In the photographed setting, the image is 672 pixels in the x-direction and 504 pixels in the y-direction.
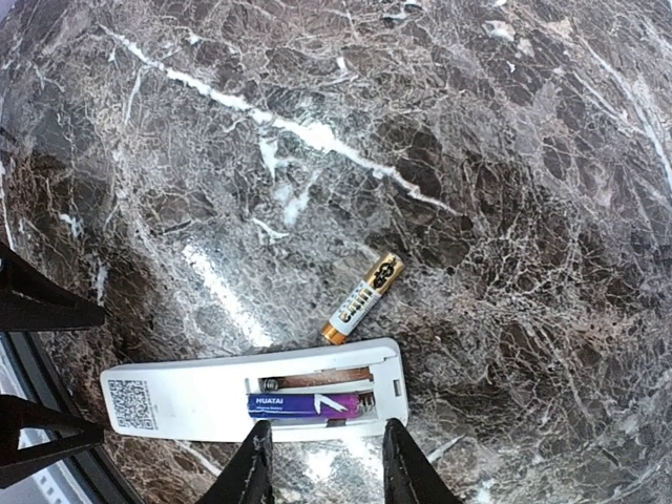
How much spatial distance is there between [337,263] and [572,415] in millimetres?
130

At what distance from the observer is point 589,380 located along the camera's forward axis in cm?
12.4

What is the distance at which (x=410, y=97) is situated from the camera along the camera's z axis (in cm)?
14.8

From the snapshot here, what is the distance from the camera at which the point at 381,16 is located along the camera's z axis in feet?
0.502

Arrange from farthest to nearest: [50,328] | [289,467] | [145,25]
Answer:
[145,25] → [289,467] → [50,328]

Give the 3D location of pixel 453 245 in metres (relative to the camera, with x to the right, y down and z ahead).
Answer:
(0.052, -0.003, 0.142)

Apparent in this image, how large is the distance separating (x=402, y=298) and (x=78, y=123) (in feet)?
0.763

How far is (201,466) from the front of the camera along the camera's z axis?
16.1 cm

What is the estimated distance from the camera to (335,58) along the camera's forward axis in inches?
6.17

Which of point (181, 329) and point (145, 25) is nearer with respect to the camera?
point (181, 329)

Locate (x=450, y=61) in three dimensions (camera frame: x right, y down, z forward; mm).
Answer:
(58, -89, 145)

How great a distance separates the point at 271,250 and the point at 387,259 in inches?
2.05

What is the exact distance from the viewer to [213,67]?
6.75 inches

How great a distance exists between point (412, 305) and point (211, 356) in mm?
96

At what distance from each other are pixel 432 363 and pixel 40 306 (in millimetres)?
174

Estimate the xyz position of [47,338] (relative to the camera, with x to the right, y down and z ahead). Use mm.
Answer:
(-191, 59, 191)

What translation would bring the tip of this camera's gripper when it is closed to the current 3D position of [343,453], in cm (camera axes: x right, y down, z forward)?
(0.8, 3.9, 5.3)

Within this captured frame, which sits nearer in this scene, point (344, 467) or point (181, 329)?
point (344, 467)

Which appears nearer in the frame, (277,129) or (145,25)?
(277,129)

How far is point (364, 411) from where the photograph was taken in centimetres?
12.9

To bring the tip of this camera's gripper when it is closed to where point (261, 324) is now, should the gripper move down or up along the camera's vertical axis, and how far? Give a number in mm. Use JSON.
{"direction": "up", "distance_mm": 20}

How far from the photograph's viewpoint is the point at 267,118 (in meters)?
0.162

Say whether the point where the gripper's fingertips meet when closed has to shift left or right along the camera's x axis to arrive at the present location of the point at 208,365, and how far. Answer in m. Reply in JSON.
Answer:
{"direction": "left", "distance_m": 0.050}

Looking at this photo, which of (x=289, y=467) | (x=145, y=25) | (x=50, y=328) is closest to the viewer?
(x=50, y=328)

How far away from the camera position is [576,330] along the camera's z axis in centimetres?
12.7

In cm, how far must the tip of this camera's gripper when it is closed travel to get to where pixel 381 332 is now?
6.0

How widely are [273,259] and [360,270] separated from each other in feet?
0.127
